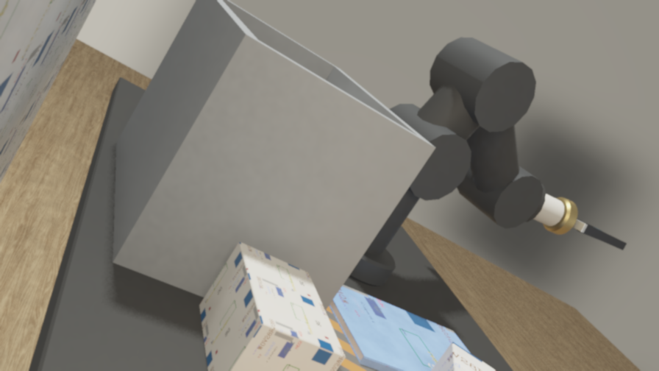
Operator: What's farther from the viewpoint: the book at (389,333) or the box at (266,318)?
Robot: the book
Operator: distance from camera to the point at (467,366)?
Robot: 60.5 centimetres
Operator: Could you estimate how far the point at (190,45) is from the camera?
Robot: 68.3 centimetres
